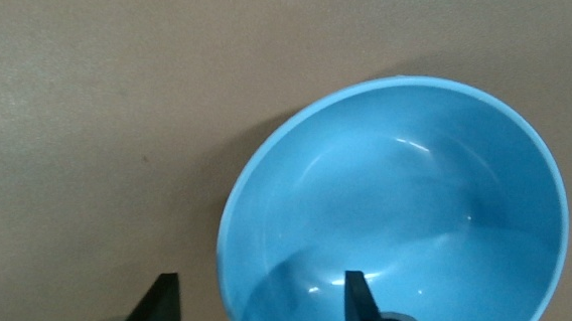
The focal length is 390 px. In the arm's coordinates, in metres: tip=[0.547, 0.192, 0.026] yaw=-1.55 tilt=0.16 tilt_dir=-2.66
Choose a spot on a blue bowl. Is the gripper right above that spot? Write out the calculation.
Blue bowl: pixel (395, 187)
Where the gripper would land: (262, 288)
Offset right in the picture ≈ 0.066 m
Offset up in the picture ≈ 0.032 m
Picture right, in the arm's axes = (cos(yaw), sin(yaw)) = (cos(-1.55), sin(-1.55)) = (0.021, -1.000)
Picture up, in the arm's axes = (-sin(yaw), cos(yaw)) = (1.000, 0.021)
Move = offset right × picture right + offset up × picture up = 0.066 × (0.021, -1.000) + 0.032 × (1.000, 0.021) = (0.033, -0.065) m
Target = tip + move = (0.547, 0.192) + (0.033, -0.065) = (0.580, 0.127) m
Length of the move = √(0.033² + (-0.065)²) = 0.073 m
Lined up (within 0.02 m)? 0.073 ≥ 0.02, so no
